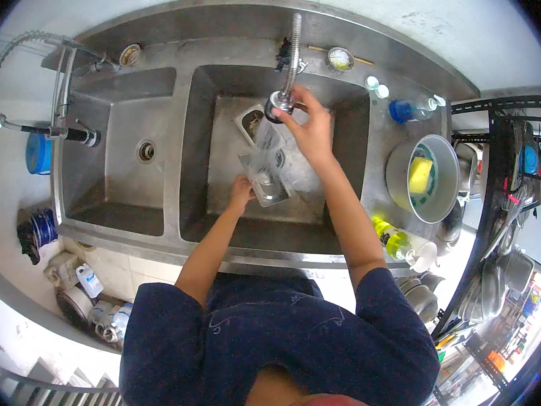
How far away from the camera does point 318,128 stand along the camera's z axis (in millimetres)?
298

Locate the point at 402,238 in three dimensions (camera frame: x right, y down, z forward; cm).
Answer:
(34.7, 9.1, 45.9)

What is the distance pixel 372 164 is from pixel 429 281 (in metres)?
0.789

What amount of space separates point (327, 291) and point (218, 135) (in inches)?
27.94

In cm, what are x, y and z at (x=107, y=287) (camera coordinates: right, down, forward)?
(-164.6, 85.6, 149.3)

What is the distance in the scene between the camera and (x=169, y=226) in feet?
1.769

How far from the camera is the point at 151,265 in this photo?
1444mm

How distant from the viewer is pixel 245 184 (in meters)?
0.575

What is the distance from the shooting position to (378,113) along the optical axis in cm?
50.9

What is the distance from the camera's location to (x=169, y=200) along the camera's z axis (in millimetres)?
526

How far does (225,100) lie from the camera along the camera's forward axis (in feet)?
2.440

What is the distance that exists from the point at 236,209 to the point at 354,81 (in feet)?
1.626

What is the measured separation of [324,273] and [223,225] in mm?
329

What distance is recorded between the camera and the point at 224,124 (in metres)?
0.783

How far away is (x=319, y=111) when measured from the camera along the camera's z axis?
0.939 feet

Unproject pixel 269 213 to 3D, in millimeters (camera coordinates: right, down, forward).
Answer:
(-6, 43, 873)
